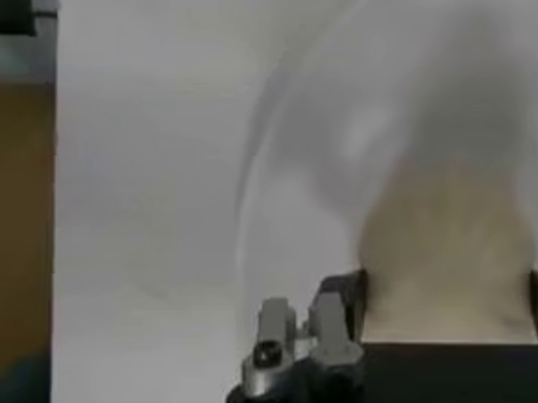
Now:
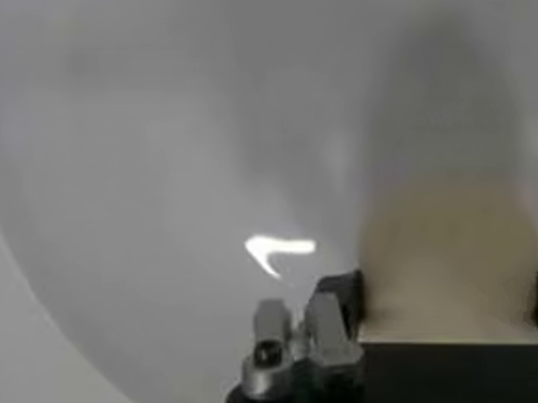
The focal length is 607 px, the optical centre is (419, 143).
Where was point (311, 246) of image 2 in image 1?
out of view
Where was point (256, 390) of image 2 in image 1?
on the gripper
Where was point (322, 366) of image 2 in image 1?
on the gripper
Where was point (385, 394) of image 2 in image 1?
on the gripper
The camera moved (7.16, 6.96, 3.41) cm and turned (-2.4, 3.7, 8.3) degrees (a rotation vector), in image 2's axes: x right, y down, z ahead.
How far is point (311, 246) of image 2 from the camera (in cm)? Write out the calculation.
Same point in image 1: out of view, so can't triangulate
Depth ≈ 25.1 cm
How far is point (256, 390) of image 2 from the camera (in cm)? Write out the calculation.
Same point in image 1: it moves with the camera, so can't triangulate
Depth ≈ 14.3 cm
